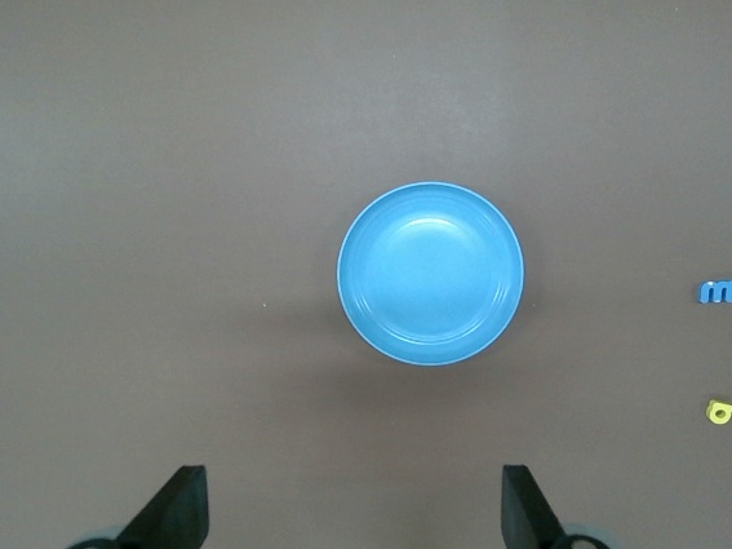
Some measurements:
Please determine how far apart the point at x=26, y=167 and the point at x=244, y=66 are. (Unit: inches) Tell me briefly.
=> About 10.7 inches.
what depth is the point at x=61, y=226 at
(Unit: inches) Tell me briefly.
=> 22.8 inches, roughly.
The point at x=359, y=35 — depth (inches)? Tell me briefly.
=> 20.5 inches or so.
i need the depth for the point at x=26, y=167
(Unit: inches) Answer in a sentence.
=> The camera is 22.6 inches from the point at x=26, y=167.
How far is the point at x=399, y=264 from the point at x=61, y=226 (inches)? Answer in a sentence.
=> That's roughly 15.2 inches.
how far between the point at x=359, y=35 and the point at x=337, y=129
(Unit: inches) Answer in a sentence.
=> They're about 3.8 inches apart.
